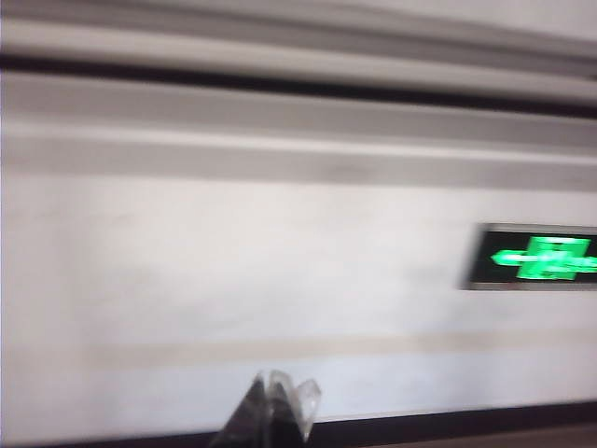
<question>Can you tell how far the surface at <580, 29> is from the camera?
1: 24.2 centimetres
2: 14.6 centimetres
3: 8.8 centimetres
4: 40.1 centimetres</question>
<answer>4</answer>
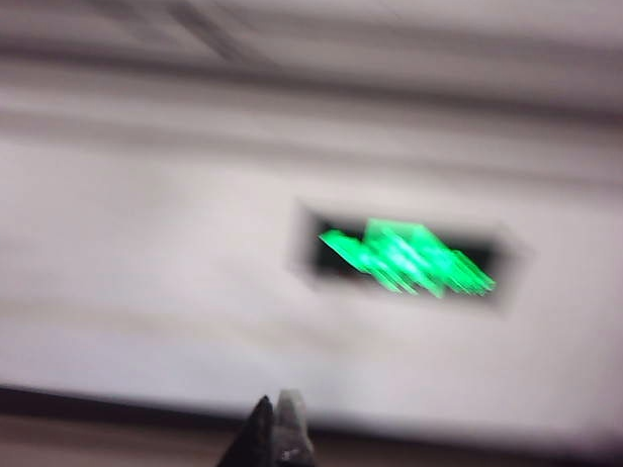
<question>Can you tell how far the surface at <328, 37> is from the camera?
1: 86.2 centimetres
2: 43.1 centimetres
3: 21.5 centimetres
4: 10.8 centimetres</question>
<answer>2</answer>
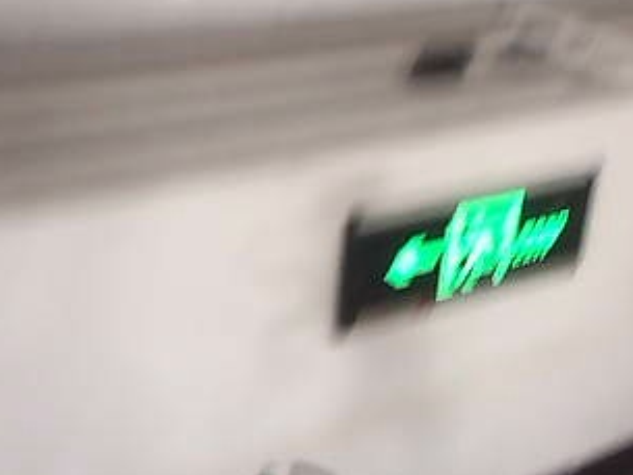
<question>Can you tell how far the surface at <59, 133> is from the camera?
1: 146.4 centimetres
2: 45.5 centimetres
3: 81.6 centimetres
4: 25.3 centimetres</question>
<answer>2</answer>
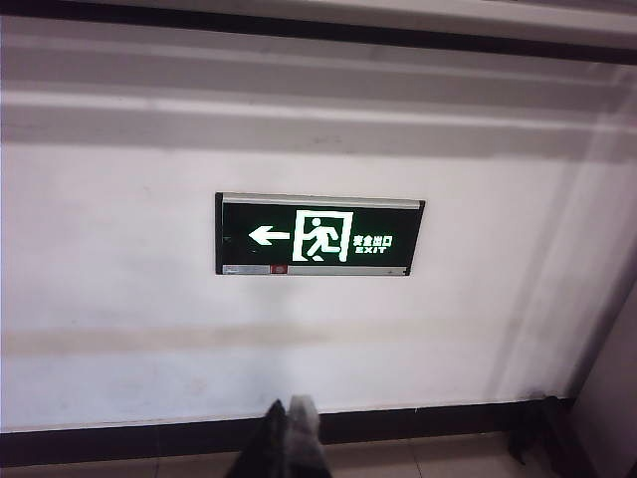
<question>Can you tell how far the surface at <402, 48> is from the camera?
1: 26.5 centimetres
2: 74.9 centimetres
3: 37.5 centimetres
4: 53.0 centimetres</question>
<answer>2</answer>
